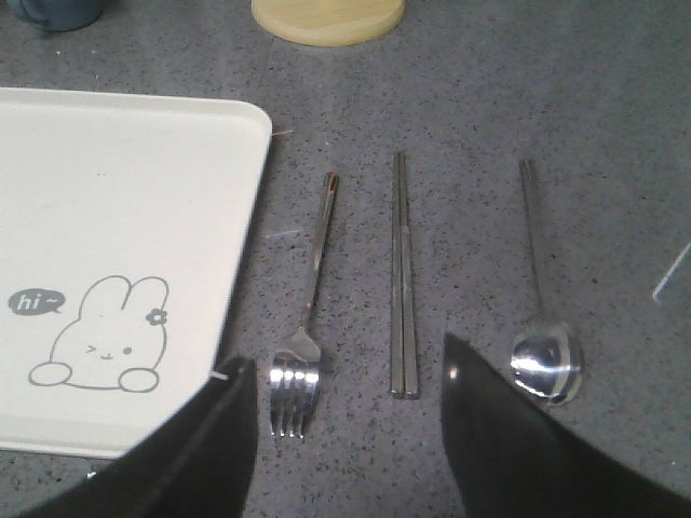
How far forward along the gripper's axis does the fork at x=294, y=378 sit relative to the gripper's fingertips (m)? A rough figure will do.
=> 0.13
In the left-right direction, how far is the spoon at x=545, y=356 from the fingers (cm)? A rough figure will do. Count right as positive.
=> +10
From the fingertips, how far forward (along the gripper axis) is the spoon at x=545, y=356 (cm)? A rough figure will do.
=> 15
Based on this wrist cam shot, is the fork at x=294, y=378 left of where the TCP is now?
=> yes
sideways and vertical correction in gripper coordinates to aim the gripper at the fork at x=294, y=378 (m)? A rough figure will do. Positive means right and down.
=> (-0.03, +0.09)
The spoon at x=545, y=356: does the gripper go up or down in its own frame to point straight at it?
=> down
